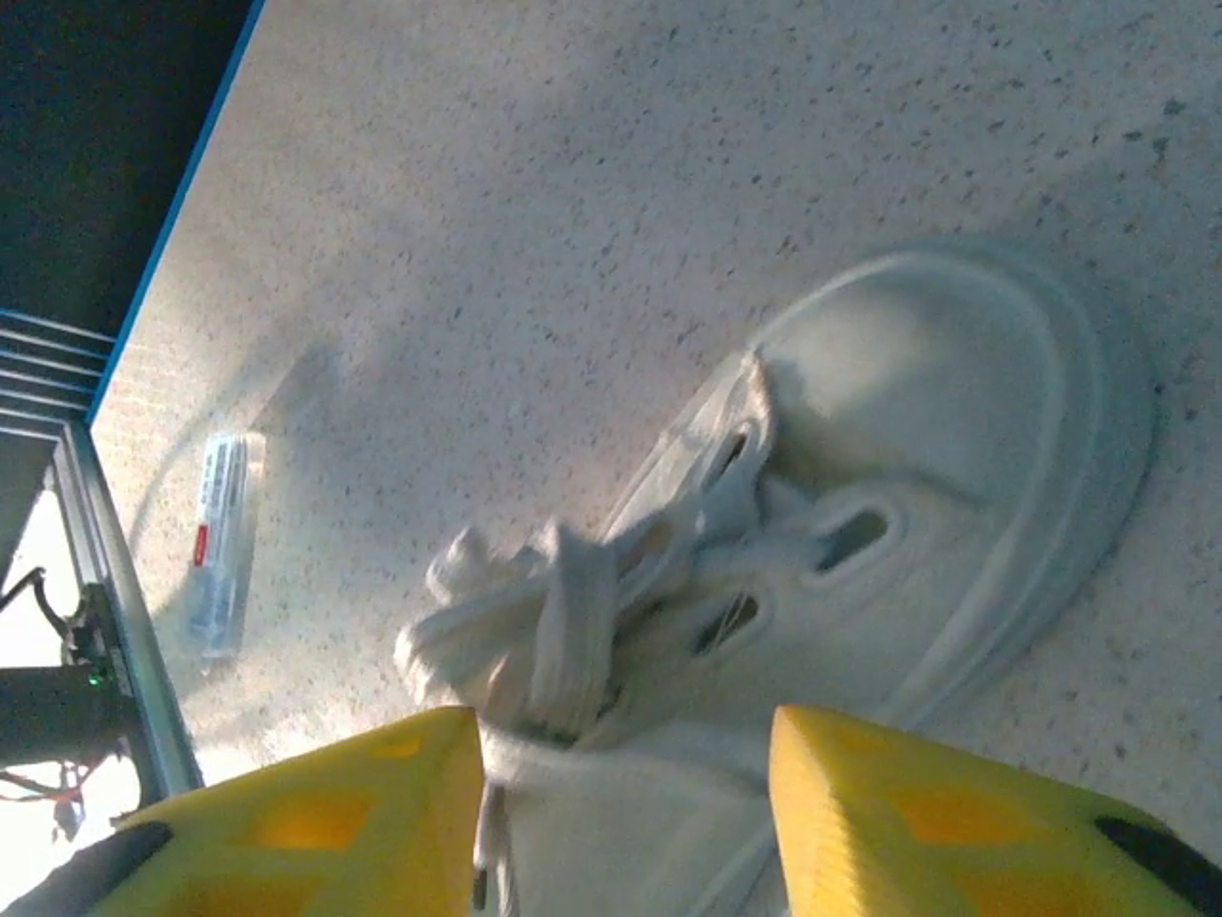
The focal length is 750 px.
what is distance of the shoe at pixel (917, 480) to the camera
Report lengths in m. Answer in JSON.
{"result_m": 0.143}
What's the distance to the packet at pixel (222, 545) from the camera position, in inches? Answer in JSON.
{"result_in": 16.1}
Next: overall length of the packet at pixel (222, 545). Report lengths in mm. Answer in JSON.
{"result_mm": 125}
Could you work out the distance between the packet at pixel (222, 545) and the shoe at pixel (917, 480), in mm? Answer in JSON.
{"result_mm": 383}
